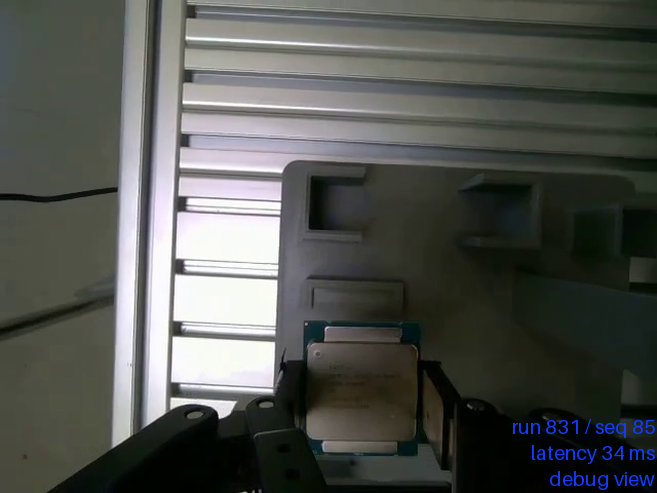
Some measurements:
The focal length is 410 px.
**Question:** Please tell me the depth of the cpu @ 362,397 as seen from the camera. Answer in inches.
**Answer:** 6.0 inches.

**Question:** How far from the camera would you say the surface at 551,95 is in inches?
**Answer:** 9.9 inches.

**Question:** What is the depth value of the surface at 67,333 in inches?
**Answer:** 43.9 inches.

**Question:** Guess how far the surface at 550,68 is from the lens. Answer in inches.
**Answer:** 9.9 inches.

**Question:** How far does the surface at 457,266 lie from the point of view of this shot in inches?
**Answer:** 9.8 inches.

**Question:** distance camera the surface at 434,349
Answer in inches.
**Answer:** 9.9 inches.

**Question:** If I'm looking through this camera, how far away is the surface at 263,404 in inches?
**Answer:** 4.7 inches.

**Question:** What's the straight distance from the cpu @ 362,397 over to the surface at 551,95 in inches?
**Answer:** 8.8 inches.

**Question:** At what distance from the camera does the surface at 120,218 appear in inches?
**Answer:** 10.0 inches.

